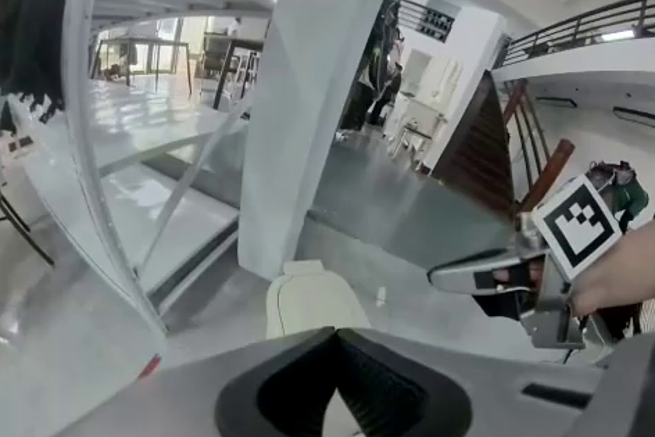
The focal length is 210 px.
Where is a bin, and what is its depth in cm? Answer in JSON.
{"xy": [308, 298], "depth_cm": 44.9}
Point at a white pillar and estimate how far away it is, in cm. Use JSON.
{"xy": [324, 58], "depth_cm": 42.5}
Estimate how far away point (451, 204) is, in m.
1.830
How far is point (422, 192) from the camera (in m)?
1.804
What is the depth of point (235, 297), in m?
0.808
